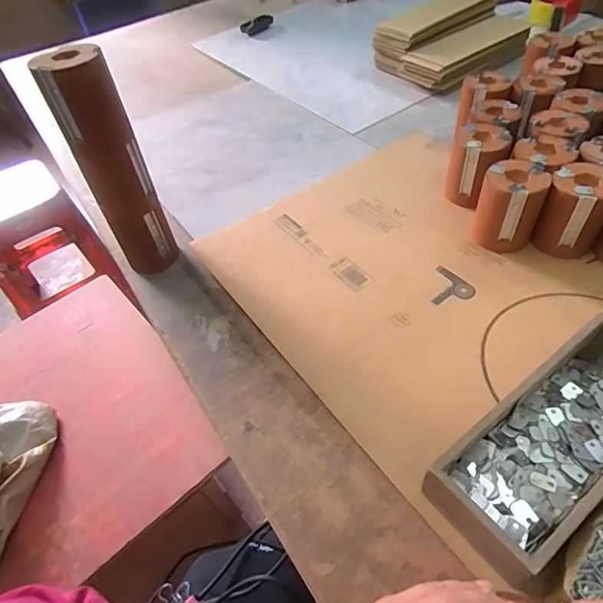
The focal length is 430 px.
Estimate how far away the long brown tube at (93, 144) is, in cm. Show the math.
Opposite edges: (58, 47), (169, 266)
Real span ≈ 33.0 cm
Span in the image = √((169 − 58)² + (266 − 47)²) = 246 px
Distance = focal length × real span / span in the image = 430 × 33.0 / 246 = 57.7 cm
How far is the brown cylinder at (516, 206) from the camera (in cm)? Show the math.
Opposite edges: (526, 160), (490, 251)
Real span ≈ 13.5 cm
Span in the image = √((526 − 490)² + (251 − 160)²) = 98 px
Distance = focal length × real span / span in the image = 430 × 13.5 / 98 = 59.2 cm
